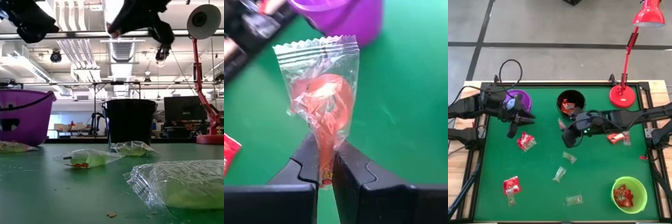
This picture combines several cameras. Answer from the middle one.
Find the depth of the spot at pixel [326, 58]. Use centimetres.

Looks like 9.8 centimetres.

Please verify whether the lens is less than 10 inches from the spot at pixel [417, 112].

no

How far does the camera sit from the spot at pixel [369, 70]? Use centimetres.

37.7 centimetres from the camera.

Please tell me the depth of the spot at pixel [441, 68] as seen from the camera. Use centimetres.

The camera is 33.7 centimetres from the spot at pixel [441, 68].

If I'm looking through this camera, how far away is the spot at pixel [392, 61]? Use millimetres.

370 millimetres from the camera.

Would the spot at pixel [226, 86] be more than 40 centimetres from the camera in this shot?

yes

